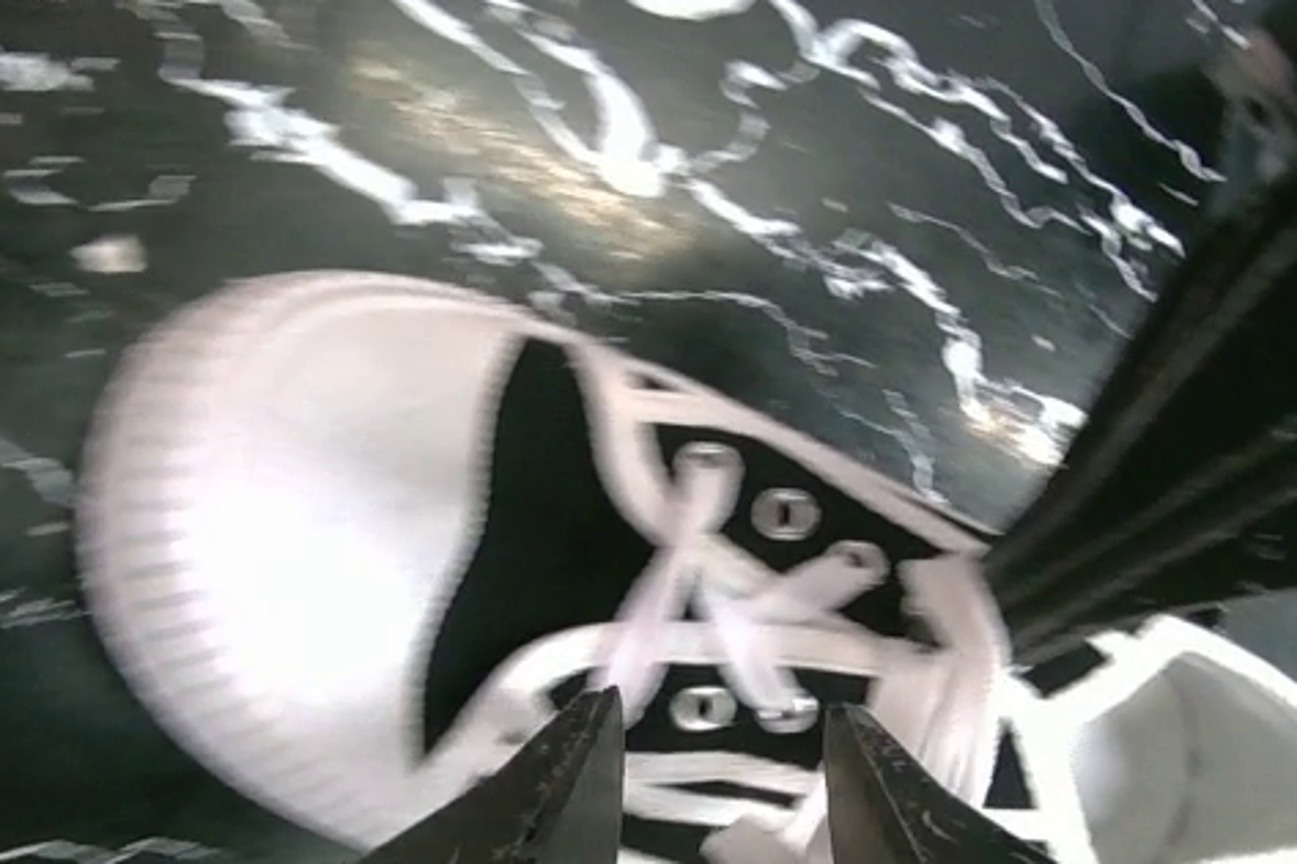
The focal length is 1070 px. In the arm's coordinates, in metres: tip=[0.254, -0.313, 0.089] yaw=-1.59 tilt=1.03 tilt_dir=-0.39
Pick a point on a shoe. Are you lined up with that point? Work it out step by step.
Shoe: pixel (390, 517)
Spot straight below the gripper: (639, 714)
Offset right in the picture ≈ -0.040 m
Offset up in the picture ≈ 0.030 m
Picture right, in the arm's axes = (cos(yaw), sin(yaw)) = (cos(-1.59), sin(-1.59)) = (-0.019, -1.000)
Picture up, in the arm's axes = (-sin(yaw), cos(yaw)) = (1.000, -0.019)
Move = offset right × picture right + offset up × picture up = -0.040 × (-0.019, -1.000) + 0.030 × (1.000, -0.019) = (0.031, 0.039) m
Goal = tip + move = (0.254, -0.313) + (0.031, 0.039) = (0.285, -0.274) m
Length of the move = √(0.031² + 0.039²) = 0.050 m
Lined up (within 0.02 m)? 0.050 ≥ 0.02, so no
